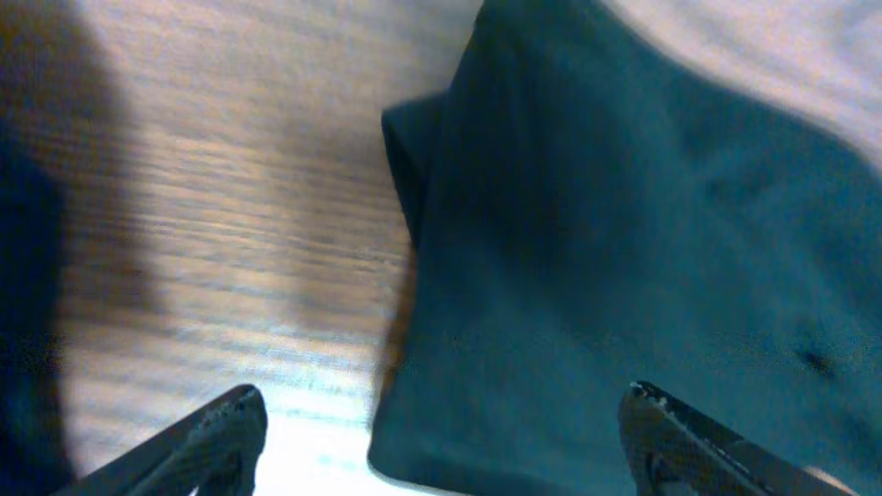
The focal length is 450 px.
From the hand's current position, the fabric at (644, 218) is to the right.
